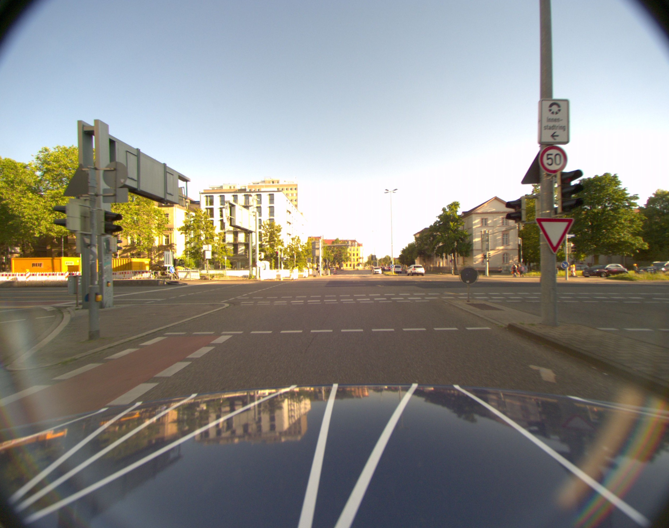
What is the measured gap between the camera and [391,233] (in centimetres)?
3923

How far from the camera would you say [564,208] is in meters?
42.7

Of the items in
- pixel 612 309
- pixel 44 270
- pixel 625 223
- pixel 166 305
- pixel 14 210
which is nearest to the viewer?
pixel 612 309

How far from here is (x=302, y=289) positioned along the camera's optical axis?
15.7m

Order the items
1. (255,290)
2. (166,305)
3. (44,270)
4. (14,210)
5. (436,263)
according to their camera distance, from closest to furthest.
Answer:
(166,305) → (255,290) → (44,270) → (14,210) → (436,263)

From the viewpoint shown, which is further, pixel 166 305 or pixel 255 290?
pixel 255 290

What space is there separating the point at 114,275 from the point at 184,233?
1889 cm

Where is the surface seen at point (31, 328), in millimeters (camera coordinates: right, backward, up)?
(-9120, -7031, -1861)

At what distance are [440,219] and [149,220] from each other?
57.5m

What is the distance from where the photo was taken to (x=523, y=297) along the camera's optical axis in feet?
35.9

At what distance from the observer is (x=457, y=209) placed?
5213 cm

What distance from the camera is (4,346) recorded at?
5475 millimetres

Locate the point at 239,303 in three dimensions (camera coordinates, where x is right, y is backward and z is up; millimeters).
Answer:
(-4344, -10600, -1658)

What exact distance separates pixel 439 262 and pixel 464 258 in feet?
57.8

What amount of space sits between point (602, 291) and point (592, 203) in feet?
125

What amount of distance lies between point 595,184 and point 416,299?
49474mm

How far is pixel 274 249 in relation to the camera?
46074 millimetres

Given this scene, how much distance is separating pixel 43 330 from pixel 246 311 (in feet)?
18.1

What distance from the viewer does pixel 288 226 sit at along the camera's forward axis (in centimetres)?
5734

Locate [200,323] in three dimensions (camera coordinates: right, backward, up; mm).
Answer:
(-4079, -7065, -1719)

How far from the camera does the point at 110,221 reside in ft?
17.2

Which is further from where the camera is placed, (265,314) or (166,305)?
(166,305)

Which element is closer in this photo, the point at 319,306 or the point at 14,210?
the point at 319,306
